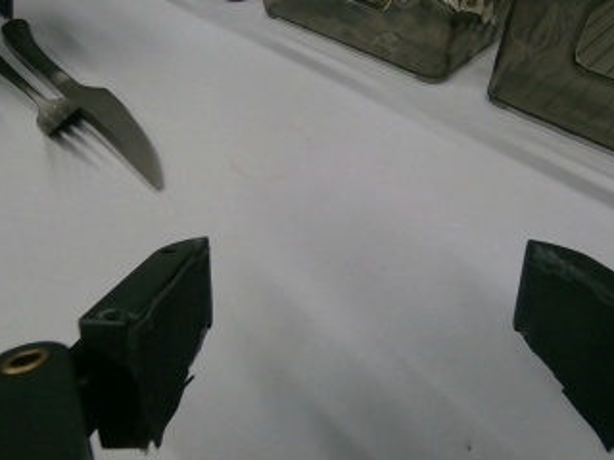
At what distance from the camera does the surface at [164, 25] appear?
That's 29.9 cm.
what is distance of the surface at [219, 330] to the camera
Around 14.3 cm.
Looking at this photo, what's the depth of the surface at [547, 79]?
Depth: 18.4 cm.
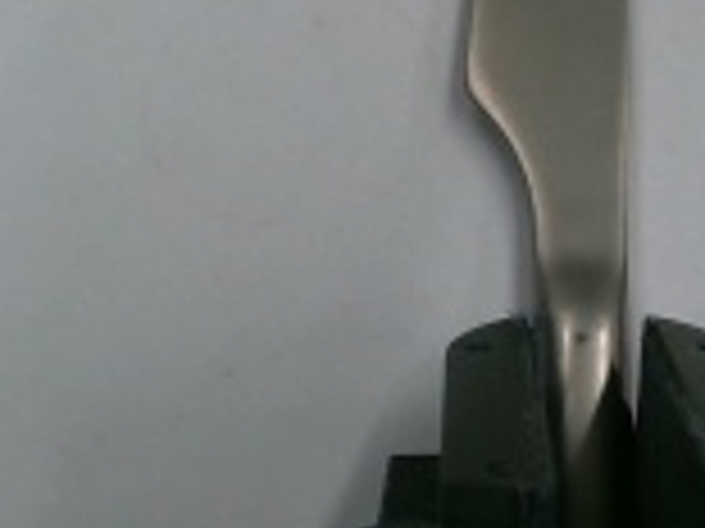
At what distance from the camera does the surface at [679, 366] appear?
That's 8.3 cm.
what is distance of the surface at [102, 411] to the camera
Around 11.9 cm.
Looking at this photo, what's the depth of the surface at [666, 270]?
Depth: 11.2 cm.
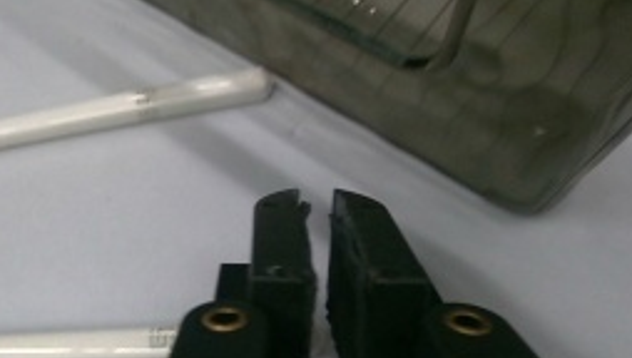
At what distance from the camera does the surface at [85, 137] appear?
That's 13.7 cm.
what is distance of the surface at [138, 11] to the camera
Around 15.6 cm.
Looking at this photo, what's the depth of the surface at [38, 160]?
Depth: 13.3 cm.
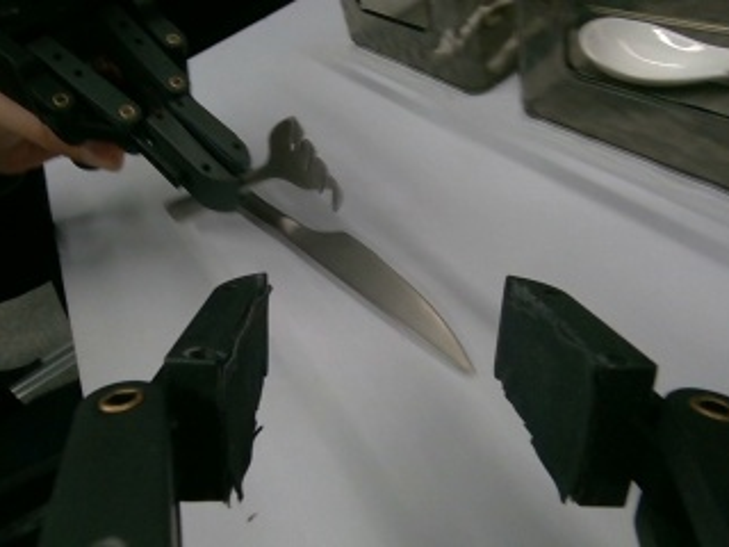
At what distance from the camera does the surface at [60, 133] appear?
That's 17.4 cm.
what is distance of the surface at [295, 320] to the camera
Around 21.8 cm.
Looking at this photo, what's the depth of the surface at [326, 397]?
Depth: 18.8 cm.
